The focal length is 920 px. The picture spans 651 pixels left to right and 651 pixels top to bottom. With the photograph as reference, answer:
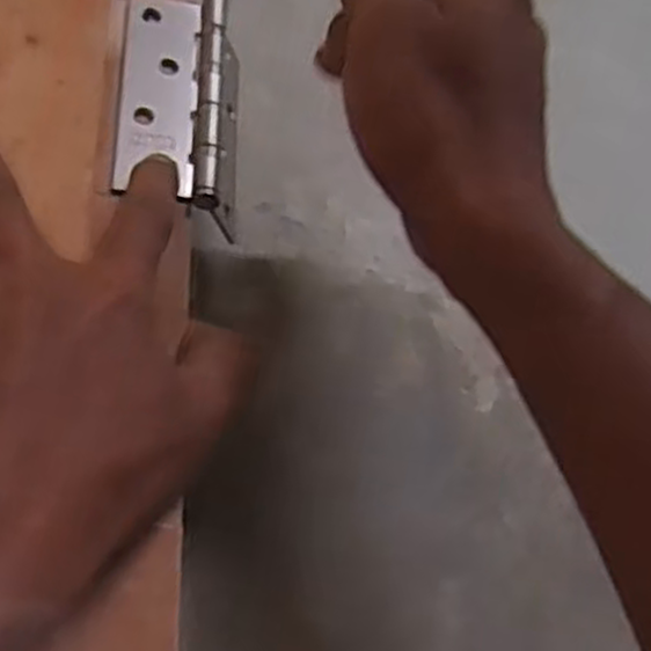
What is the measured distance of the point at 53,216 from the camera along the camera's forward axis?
332 mm

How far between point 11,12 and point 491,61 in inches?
7.84

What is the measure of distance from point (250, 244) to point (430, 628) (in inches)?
7.30

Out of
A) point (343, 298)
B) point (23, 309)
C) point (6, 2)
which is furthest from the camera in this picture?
point (343, 298)

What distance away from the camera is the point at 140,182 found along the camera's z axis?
0.330 metres

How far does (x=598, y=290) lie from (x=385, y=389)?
152 mm

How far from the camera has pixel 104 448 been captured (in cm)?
26.3

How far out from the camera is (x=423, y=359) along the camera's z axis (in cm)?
40.4

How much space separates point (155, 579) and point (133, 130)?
175 millimetres

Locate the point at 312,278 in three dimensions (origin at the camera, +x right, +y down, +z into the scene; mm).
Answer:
(-6, -21, 419)

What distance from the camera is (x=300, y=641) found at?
1.137 ft

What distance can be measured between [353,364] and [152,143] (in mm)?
123

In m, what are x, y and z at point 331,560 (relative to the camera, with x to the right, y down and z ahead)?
(0.003, 0.092, 0.361)

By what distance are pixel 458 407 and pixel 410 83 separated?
0.522 ft

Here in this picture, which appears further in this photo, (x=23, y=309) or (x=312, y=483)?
(x=312, y=483)

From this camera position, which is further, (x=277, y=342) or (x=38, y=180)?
(x=277, y=342)

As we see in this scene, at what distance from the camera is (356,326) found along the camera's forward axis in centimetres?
40.8

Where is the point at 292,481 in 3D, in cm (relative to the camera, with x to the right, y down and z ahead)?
(-1.3, 6.3, 36.9)

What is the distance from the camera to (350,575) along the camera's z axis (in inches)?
14.16

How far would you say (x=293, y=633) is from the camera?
34.7 cm

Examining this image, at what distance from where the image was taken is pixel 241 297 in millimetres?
405

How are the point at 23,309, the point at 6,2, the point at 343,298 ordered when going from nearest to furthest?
the point at 23,309 < the point at 6,2 < the point at 343,298
